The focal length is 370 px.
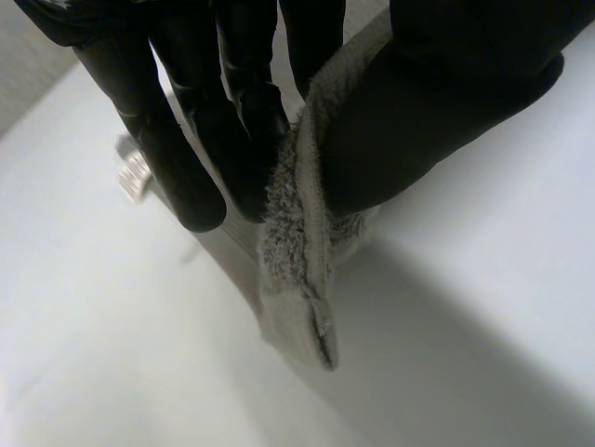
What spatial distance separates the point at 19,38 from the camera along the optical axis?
0.58 m

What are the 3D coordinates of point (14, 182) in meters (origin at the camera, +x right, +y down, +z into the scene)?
(-0.404, -0.063, 0.515)

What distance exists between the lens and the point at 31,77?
0.61 m

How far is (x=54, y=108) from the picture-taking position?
1.903 feet

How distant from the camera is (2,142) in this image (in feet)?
2.02

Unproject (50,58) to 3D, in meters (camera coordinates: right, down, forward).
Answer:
(-0.418, -0.284, 0.610)

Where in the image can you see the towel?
(299, 251)

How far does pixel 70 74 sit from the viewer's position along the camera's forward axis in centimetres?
62.1

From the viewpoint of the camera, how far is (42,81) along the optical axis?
620mm

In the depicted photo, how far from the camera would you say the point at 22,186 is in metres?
0.49

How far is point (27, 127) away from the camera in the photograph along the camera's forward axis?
596mm
